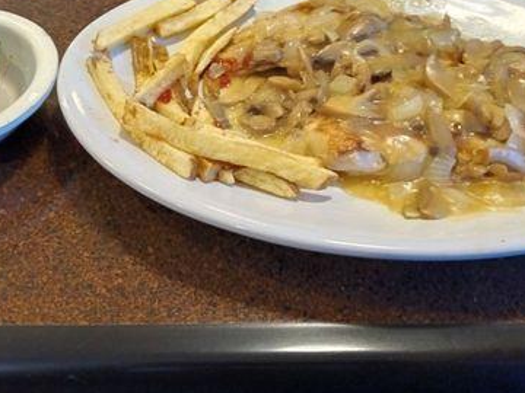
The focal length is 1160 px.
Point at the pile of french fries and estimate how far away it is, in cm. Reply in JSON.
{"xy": [181, 96], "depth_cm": 61.7}
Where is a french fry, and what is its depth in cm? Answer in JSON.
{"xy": [228, 147], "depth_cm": 55.7}
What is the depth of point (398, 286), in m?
0.546
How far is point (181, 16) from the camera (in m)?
0.666
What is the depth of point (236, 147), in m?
0.556
